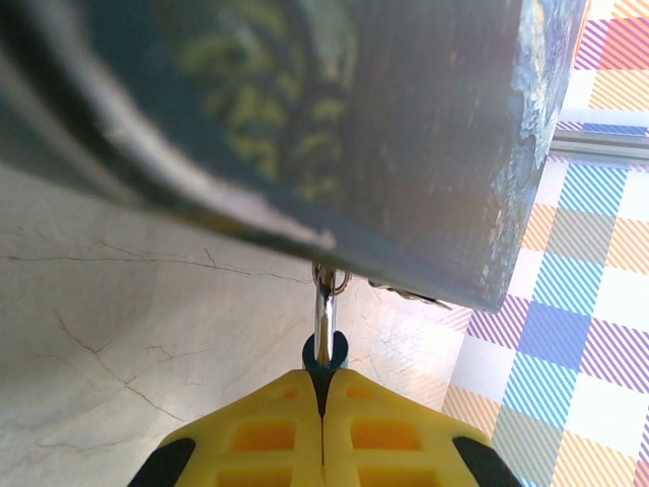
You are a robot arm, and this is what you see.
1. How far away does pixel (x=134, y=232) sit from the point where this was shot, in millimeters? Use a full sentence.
Pixel (x=134, y=232) sits 95 mm from the camera.
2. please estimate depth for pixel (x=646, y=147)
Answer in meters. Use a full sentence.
In camera coordinates, pixel (x=646, y=147) has a depth of 0.643 m.
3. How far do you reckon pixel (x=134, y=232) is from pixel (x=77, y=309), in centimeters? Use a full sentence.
As the crow flies, pixel (x=134, y=232) to pixel (x=77, y=309) is 2.1 cm.
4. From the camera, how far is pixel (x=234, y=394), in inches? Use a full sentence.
The estimated depth of pixel (x=234, y=394) from the camera is 5.7 in.
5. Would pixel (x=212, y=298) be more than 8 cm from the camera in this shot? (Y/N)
Y
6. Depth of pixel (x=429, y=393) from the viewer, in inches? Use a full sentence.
Pixel (x=429, y=393) sits 19.0 in from the camera.
